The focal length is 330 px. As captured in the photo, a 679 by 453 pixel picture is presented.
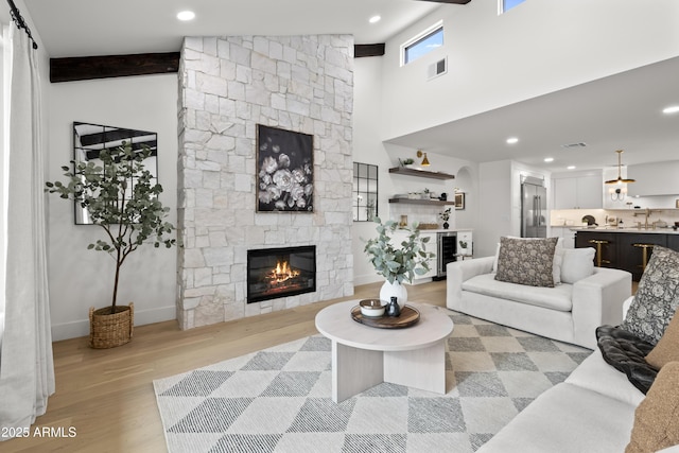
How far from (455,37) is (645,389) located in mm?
4494

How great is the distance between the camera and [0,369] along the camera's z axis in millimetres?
1694

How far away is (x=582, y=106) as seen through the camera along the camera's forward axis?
3.85m

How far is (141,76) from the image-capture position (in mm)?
3318

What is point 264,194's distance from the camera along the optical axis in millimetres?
3762

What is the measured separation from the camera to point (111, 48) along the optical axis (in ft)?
9.96

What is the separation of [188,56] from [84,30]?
2.72 ft

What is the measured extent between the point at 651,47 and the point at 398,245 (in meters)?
3.69

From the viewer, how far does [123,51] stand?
10.3 feet

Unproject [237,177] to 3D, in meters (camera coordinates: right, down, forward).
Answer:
(-1.11, -0.53, 3.57)

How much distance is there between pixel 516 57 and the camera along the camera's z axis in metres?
3.79

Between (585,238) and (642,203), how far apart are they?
2.84 metres

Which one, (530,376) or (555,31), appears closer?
(530,376)

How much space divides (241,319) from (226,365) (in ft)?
3.66

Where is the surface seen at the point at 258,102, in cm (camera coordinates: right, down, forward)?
(-91, -140, 371)

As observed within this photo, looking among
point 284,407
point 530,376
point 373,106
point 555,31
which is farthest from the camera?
point 373,106

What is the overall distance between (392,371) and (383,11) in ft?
13.4

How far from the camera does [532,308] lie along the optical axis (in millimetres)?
3045

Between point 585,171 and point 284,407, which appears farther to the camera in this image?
point 585,171

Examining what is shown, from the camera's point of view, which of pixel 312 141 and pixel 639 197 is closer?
pixel 312 141

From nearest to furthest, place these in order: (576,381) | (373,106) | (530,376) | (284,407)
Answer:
(576,381) → (284,407) → (530,376) → (373,106)

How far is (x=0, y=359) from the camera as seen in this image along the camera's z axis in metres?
1.74

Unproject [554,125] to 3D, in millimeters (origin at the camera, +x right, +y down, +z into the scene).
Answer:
(2982, -1399, 4578)
